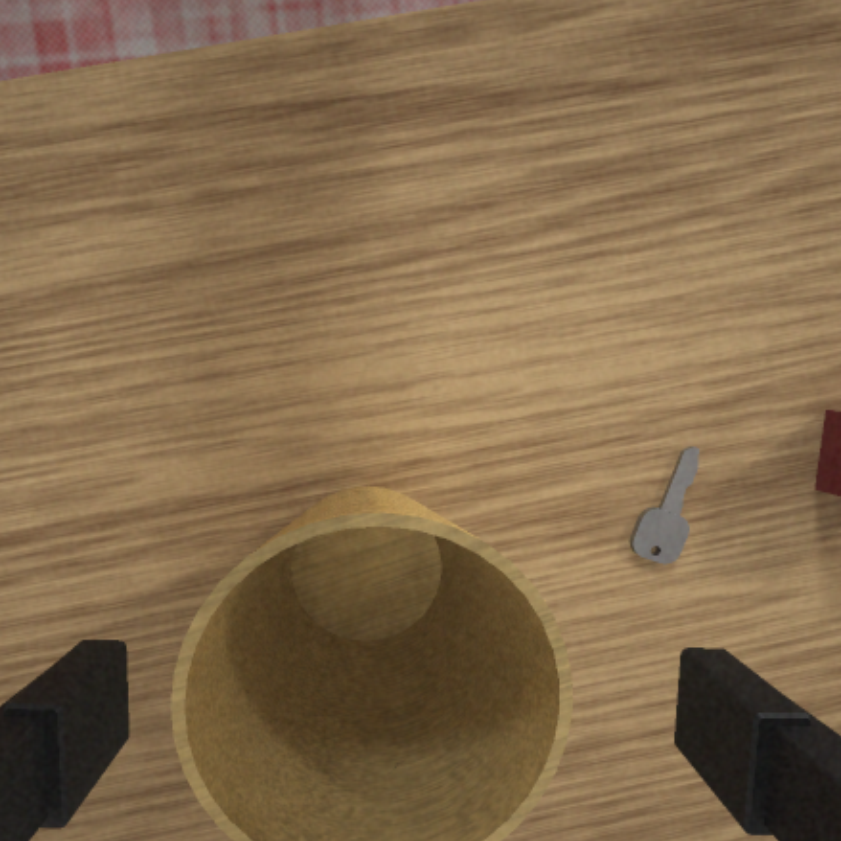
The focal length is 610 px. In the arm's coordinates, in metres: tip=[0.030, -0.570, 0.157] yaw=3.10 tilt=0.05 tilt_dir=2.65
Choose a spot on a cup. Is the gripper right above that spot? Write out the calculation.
Cup: at (372, 696)
Going straight down, the gripper lands at: (376, 509)
Offset right in the picture ≈ -0.002 m
Offset up in the picture ≈ -0.056 m
Picture right, in the arm's axes = (cos(yaw), sin(yaw)) = (cos(3.10), sin(3.10)) = (-0.999, 0.042)
Picture up, in the arm's axes = (-sin(yaw), cos(yaw)) = (-0.042, -0.999)
Move = offset right × picture right + offset up × picture up = -0.002 × (-0.999, 0.042) + (-0.056) × (-0.042, -0.999) = (0.004, 0.056) m
Goal = tip + move = (0.030, -0.570) + (0.004, 0.056) = (0.034, -0.514) m
Length of the move = √(0.004² + 0.056²) = 0.056 m
Lined up (within 0.02 m)? 0.056 ≥ 0.02, so no
